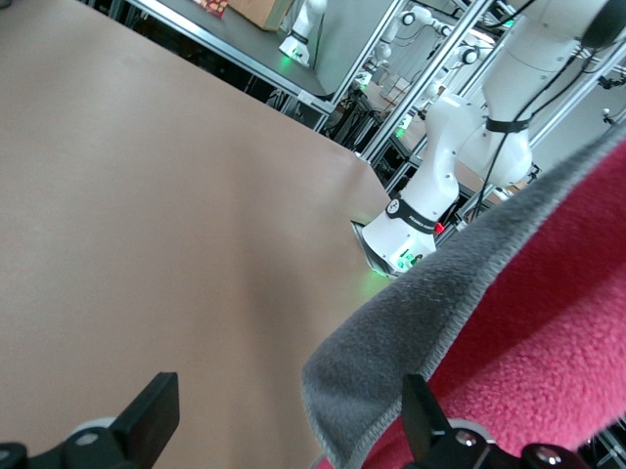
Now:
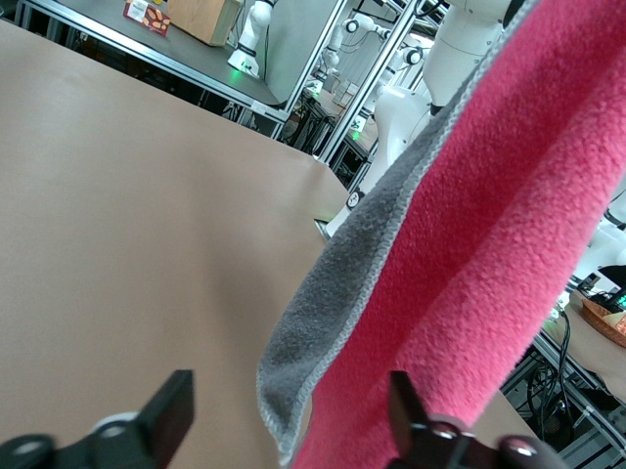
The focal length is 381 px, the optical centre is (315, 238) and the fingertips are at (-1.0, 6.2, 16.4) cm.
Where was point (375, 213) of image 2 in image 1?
[442, 288]
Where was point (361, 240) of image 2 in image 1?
[425, 307]
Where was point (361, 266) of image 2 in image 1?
[425, 332]
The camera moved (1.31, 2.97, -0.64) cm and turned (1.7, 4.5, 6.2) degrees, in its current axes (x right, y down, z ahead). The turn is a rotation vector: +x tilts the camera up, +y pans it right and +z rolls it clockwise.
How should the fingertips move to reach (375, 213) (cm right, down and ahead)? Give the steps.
Same point in image 1: (442, 288)
Lens distortion: small
With the camera's turn undone = (442, 288) rotated by (-1.7, -4.5, -6.2) degrees = (415, 286)
Shift in y = 286 − 213 = 73 px
Pixels from centre = 286 − 238 = 48 px
Depth = (focal length × move down − pixels from centre × move ahead) ÷ shift = (381 × 2.97 − 48 × (-0.64)) ÷ 73 = (1131.57 − (-30.72)) ÷ 73 = 1162.29 ÷ 73 = 15.9 cm
Right of the camera = (x − centre x) × depth ÷ focal length = (375 − 315) × 15.9 ÷ 381 = 2.5 cm
Down from the camera = (y − centre y) × depth ÷ focal length = (213 − 238) × 15.9 ÷ 381 = -1.0 cm
Offset = (right, down, depth) − fingertips = (2.5, -1.0, 15.9) − (-1.0, 6.2, 16.4) = (3.5, -7.2, -0.5) cm
Between the fingers? no
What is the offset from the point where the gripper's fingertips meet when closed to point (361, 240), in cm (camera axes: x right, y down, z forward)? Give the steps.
Same point in image 1: (425, 307)
Lens distortion: small
With the camera's turn undone = (425, 307) rotated by (-1.7, -4.5, -6.2) degrees = (401, 307)
Shift in y = 307 − 240 = 67 px
Pixels from centre = 307 − 238 = 69 px
Depth = (focal length × move down − pixels from centre × move ahead) ÷ shift = (381 × 2.97 − 69 × (-0.64)) ÷ 67 = (1131.57 − (-44.16)) ÷ 67 = 1175.73 ÷ 67 = 17.5 cm
Right of the camera = (x − centre x) × depth ÷ focal length = (361 − 315) × 17.5 ÷ 381 = 2.1 cm
Down from the camera = (y − centre y) × depth ÷ focal length = (240 − 238) × 17.5 ÷ 381 = 0.1 cm
Offset = (right, down, depth) − fingertips = (2.1, 0.1, 17.5) − (-1.0, 6.2, 16.4) = (3.1, -6.1, 1.1) cm
Between the fingers? no
